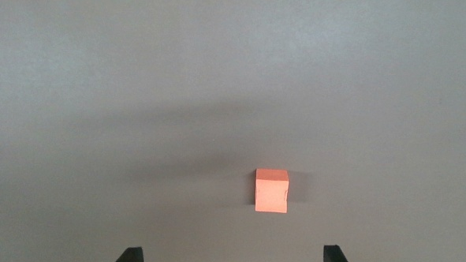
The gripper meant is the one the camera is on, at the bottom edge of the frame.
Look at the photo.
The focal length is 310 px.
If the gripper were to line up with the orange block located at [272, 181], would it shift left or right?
To reach the orange block located at [272, 181], the hand has to go right.
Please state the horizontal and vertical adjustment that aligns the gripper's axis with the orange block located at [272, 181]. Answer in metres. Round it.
The alignment correction needed for the orange block located at [272, 181] in gripper coordinates is 0.05 m right and 0.06 m down.
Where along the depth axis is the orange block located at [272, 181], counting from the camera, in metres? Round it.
The distance from the camera to the orange block located at [272, 181] is 0.56 m.
